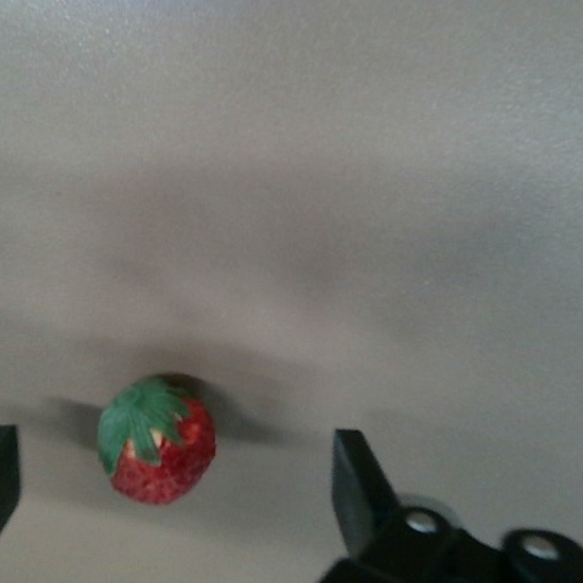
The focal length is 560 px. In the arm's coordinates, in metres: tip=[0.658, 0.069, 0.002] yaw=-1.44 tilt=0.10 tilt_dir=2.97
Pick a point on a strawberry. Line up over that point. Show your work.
Strawberry: at (155, 427)
Going straight down, the gripper lands at: (181, 442)
Offset right in the picture: about -0.006 m
Offset up in the picture: about 0.014 m
Picture right, in the arm's axes = (cos(yaw), sin(yaw)) = (cos(-1.44), sin(-1.44)) = (0.130, -0.991)
Picture up, in the arm's axes = (-sin(yaw), cos(yaw)) = (0.991, 0.130)
Move = offset right * picture right + offset up * picture up = -0.006 * (0.130, -0.991) + 0.014 * (0.991, 0.130) = (0.013, 0.008) m
Goal = tip + move = (0.658, 0.069) + (0.013, 0.008) = (0.671, 0.077) m
Length of the move = sqrt(0.013^2 + 0.008^2) = 0.015 m
Lined up to begin with (within 0.02 m)? 0.015 < 0.02, so yes
